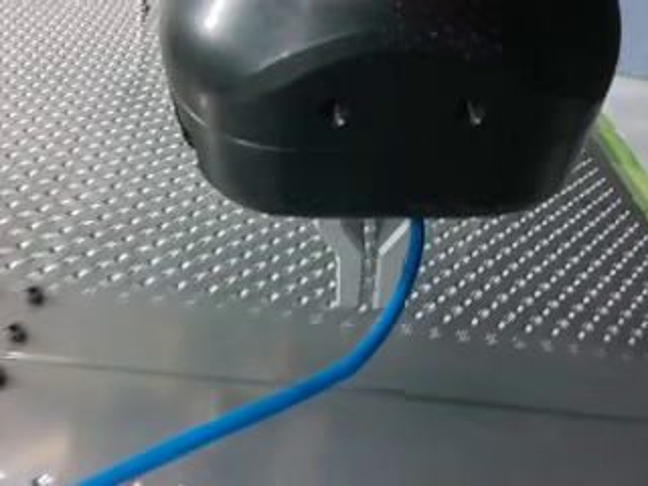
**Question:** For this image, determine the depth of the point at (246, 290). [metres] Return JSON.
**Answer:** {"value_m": 0.399}

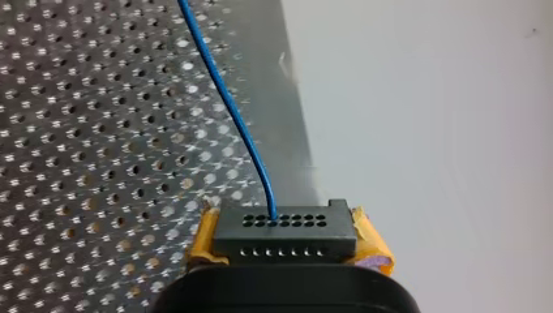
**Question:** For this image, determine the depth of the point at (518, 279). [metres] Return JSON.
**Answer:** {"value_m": 0.391}

